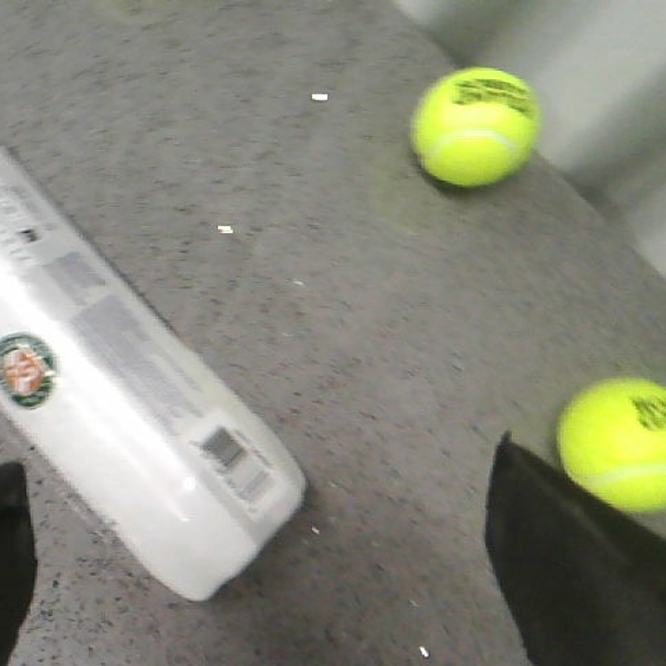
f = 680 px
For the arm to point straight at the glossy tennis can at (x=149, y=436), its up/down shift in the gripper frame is 6.1 cm down.
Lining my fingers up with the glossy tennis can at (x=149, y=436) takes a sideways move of 4.1 cm to the left.
